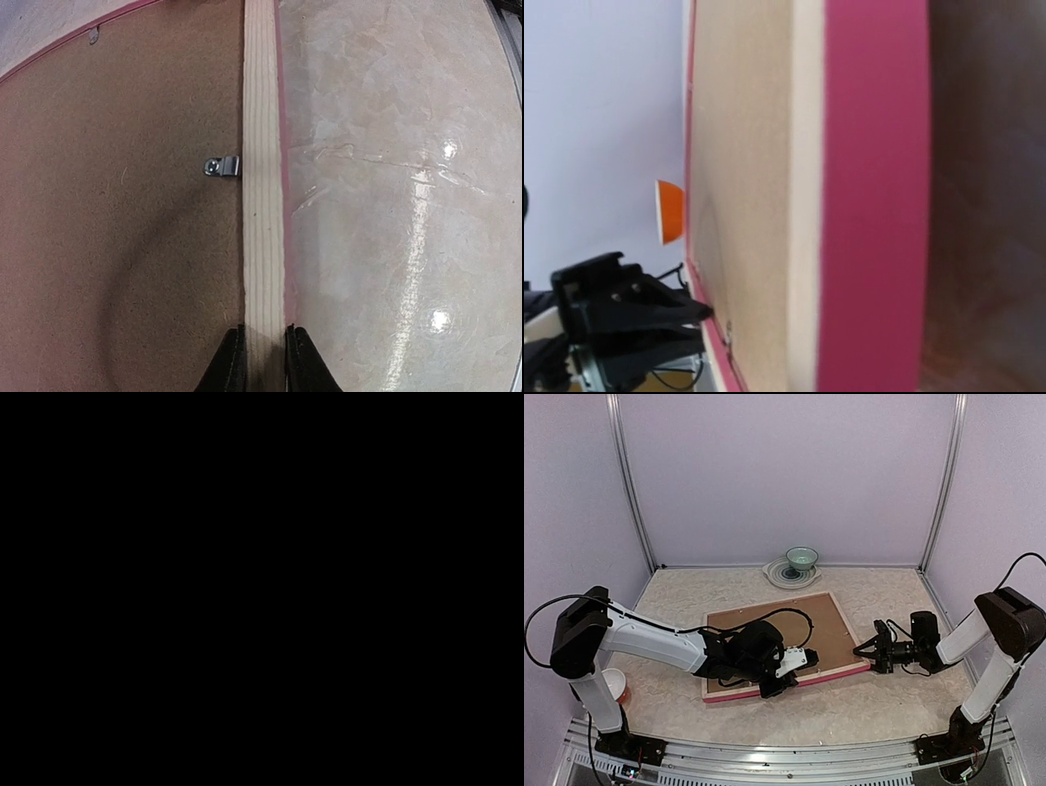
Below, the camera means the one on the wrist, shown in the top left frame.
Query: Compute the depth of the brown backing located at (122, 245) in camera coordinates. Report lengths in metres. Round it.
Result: Approx. 0.15 m.
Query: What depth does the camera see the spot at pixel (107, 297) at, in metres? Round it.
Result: Approx. 0.15 m.
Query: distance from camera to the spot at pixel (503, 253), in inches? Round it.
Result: Approx. 5 in.
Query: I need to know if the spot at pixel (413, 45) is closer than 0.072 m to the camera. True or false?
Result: False.
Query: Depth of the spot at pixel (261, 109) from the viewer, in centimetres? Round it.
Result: Approx. 13 cm.
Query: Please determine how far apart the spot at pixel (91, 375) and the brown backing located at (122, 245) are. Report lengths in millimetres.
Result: Approx. 93 mm.
